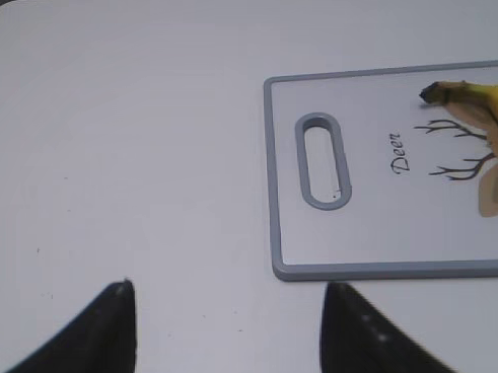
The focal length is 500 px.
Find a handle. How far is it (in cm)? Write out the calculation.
Location: (317, 120)
Endpoints: (299, 165), (345, 157)
Apparent span = √((345 - 299)² + (165 - 157)²) = 47 px
True span ≈ 4.0 cm
Depth = focal length · true span / apparent span = 500 · 4.0 / 47 = 42.6 cm
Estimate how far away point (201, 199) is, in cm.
42.4
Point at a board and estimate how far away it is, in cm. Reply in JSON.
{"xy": [425, 202], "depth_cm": 39.1}
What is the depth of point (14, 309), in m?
0.378
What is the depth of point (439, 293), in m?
0.350
